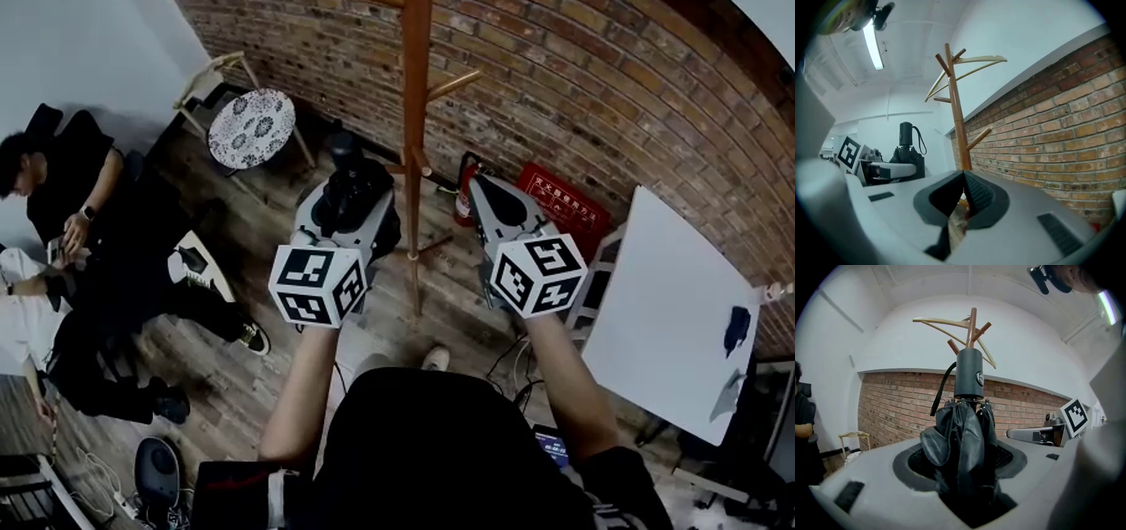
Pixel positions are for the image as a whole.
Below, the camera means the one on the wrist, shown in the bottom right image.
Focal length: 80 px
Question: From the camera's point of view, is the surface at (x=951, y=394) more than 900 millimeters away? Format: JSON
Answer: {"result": false}

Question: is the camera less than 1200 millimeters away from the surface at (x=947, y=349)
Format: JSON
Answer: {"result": true}

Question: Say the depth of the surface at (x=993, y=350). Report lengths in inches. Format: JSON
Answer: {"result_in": 23.0}

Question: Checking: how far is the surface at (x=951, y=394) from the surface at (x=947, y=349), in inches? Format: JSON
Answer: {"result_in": 15.7}

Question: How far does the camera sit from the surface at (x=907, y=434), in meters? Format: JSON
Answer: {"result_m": 0.646}

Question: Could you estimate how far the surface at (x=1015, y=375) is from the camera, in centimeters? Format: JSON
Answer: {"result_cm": 55.9}

